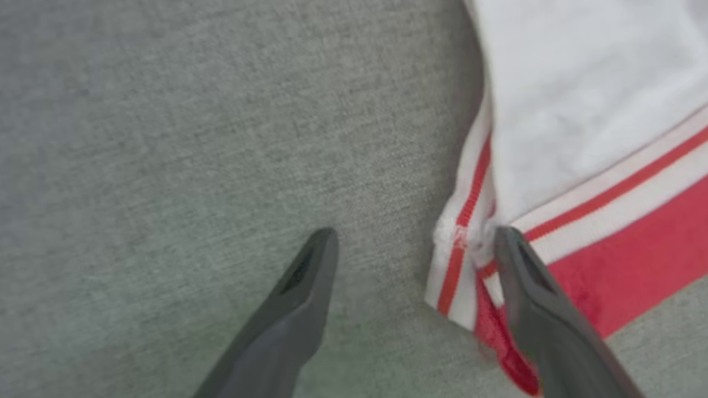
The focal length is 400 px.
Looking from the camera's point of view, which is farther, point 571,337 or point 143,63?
point 143,63

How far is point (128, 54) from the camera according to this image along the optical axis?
0.325 ft

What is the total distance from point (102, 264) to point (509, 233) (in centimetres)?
10.3

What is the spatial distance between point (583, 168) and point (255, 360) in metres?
0.10

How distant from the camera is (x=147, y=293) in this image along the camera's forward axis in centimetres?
10.8

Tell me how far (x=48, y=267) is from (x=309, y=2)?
9.3 cm

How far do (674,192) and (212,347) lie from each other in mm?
139

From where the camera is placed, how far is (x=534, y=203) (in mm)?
107

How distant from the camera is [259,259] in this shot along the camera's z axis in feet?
0.35

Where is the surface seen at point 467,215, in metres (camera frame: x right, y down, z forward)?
(0.030, 0.004, 0.103)

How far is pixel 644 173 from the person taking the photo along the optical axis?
104 millimetres

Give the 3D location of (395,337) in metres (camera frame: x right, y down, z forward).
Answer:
(0.012, 0.040, 0.114)

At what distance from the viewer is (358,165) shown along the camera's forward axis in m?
0.10

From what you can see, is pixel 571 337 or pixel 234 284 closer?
pixel 571 337

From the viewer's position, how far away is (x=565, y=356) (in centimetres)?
6.3

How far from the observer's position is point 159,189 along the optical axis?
0.340 ft

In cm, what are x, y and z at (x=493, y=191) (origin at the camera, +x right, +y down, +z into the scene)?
(3.7, -0.2, 10.3)

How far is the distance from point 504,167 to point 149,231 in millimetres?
93

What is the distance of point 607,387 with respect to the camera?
0.184 feet

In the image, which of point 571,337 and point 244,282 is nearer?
point 571,337
